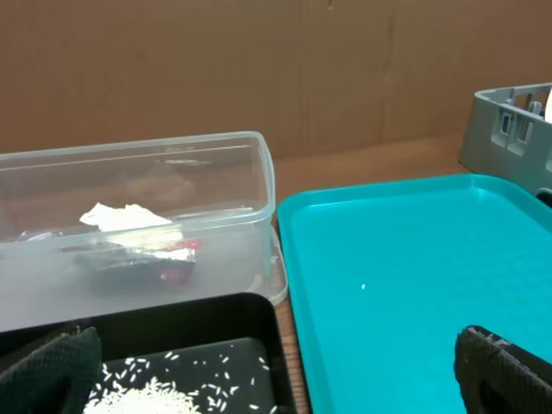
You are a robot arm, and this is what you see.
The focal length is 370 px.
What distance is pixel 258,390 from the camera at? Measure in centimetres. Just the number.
26.3
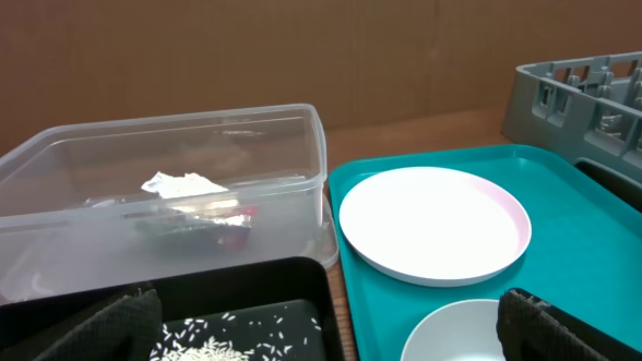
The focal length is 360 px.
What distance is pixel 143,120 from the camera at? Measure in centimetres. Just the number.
42.3
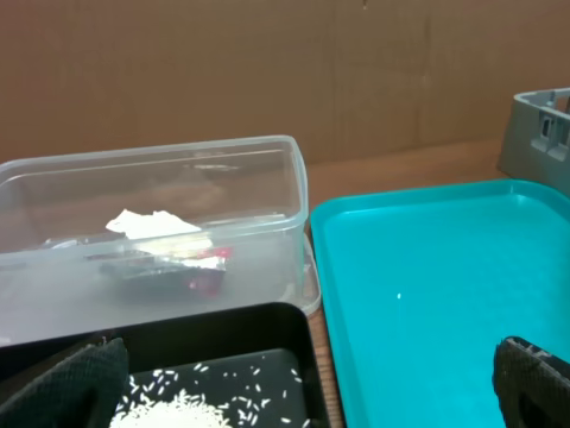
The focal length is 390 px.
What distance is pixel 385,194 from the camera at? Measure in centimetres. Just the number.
47.7
